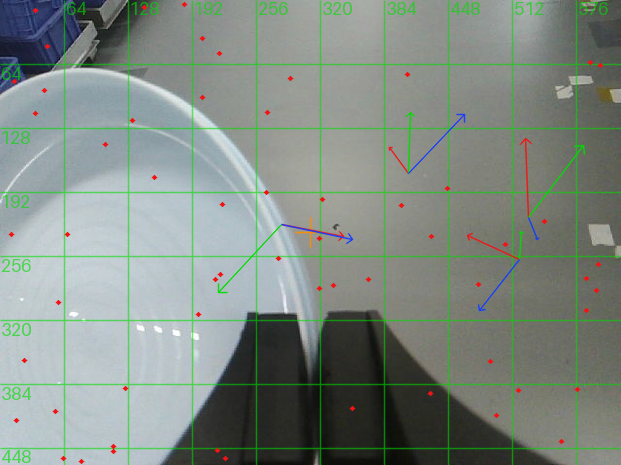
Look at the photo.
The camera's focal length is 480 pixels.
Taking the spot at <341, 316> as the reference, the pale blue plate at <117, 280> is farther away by 6.8 centimeters.
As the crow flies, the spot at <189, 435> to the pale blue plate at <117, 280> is 11.5 centimeters.
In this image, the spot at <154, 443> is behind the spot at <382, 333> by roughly 6.0 centimeters.
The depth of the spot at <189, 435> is 7.2 centimeters.
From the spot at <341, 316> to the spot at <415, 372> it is 2.4 centimeters.
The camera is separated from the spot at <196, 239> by 16.3 centimeters.
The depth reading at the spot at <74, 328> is 17.9 centimeters.
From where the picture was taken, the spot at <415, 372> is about 8.6 centimeters away.
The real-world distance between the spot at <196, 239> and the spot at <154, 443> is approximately 6.8 centimeters.
